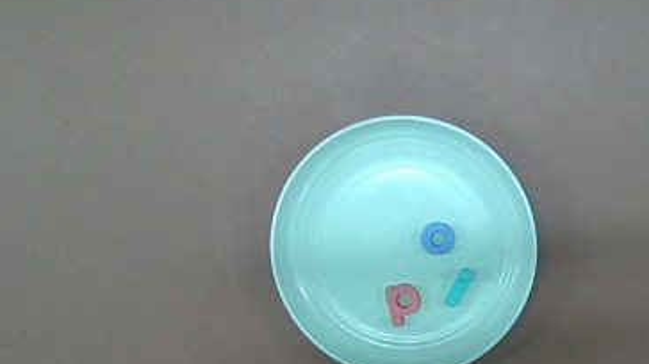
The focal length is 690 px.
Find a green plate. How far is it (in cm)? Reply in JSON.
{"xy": [403, 231], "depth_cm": 52.4}
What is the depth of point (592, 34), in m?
0.496
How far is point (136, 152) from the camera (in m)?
0.533
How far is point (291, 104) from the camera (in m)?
0.519
